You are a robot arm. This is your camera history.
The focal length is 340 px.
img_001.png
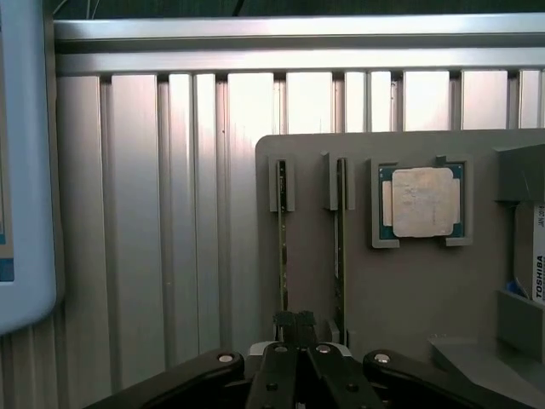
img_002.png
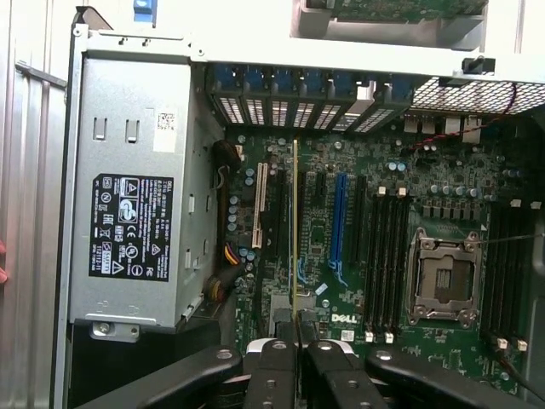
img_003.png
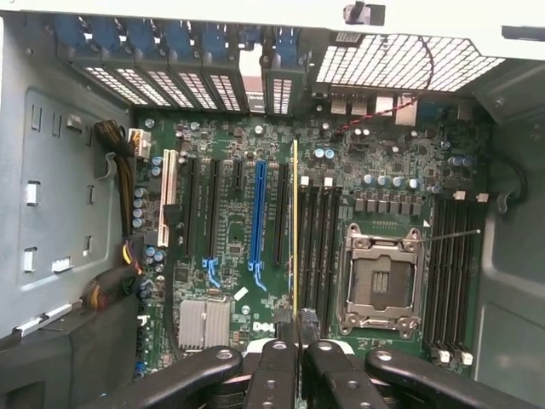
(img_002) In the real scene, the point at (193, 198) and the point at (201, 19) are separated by 23.9 cm, point to point.
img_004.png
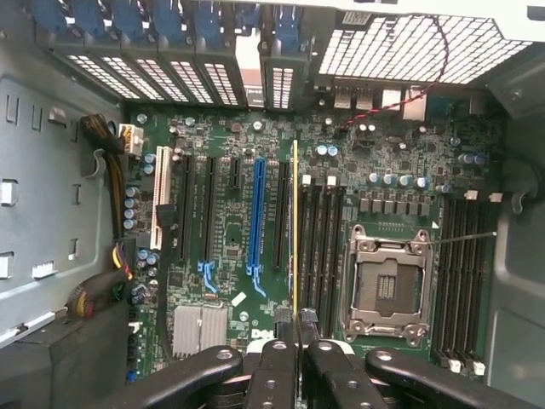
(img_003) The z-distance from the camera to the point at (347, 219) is 30.8 cm.
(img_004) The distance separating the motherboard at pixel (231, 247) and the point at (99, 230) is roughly 10.8 cm.
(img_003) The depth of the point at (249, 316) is 31.1 cm.
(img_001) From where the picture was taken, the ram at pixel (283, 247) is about 21.5 cm away.
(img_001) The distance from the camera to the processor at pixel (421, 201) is 20.9 cm.
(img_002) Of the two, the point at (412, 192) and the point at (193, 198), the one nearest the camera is the point at (193, 198).
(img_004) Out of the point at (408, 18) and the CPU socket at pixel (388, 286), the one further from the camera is the CPU socket at pixel (388, 286).
